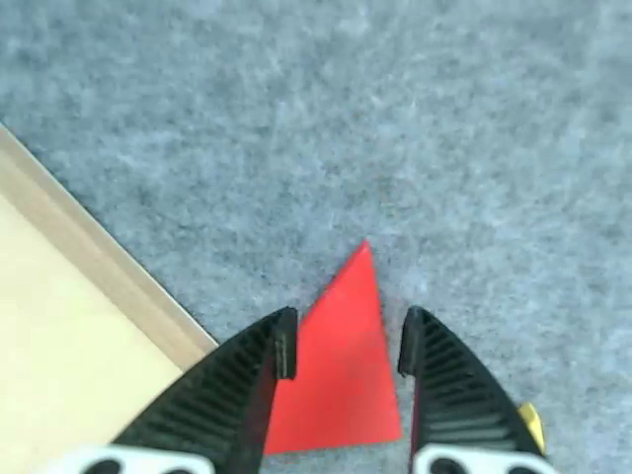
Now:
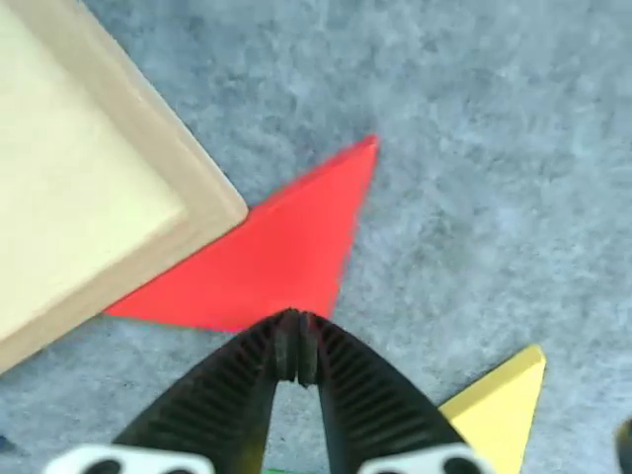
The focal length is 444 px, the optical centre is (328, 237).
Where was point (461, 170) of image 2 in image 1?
[393, 259]
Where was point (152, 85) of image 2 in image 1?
[122, 247]
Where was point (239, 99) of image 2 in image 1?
[190, 242]
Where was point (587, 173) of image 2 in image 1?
[508, 238]
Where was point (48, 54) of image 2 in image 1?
[40, 243]
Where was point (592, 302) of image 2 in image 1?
[569, 354]
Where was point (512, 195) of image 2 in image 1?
[446, 271]
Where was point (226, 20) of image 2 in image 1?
[166, 188]
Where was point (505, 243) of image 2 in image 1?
[458, 314]
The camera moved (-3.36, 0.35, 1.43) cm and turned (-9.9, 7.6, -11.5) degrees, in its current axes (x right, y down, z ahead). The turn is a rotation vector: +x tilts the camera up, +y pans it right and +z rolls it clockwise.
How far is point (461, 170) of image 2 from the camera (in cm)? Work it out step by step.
Same point in image 1: (393, 259)
Lens distortion: small
Without the rotation = (393, 259) rotated by (9.9, -7.6, 11.5) degrees = (336, 189)
Shift in x = 336 − 461 = -125 px
Pixels from centre = 336 − 328 = 8 px
Depth = (focal length × move right − pixels from centre × move ahead) / shift = (444 × (-3.36) − 8 × 1.43) / (-125) = (-1491.84 − 11.44) / (-125) = -1503.28 / (-125) = 12.0 cm
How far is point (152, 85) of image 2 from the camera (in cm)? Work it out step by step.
Same point in image 1: (122, 247)
Lens distortion: small
Without the rotation = (122, 247) rotated by (9.9, -7.6, 11.5) degrees = (51, 116)
Shift in x = 51 − 152 = -101 px
Pixels from centre = 51 − 328 = -277 px
Depth = (focal length × move right − pixels from centre × move ahead) / shift = (444 × (-3.36) − (-277) × 1.43) / (-101) = (-1491.84 − (-396.11)) / (-101) = -1095.73 / (-101) = 10.8 cm
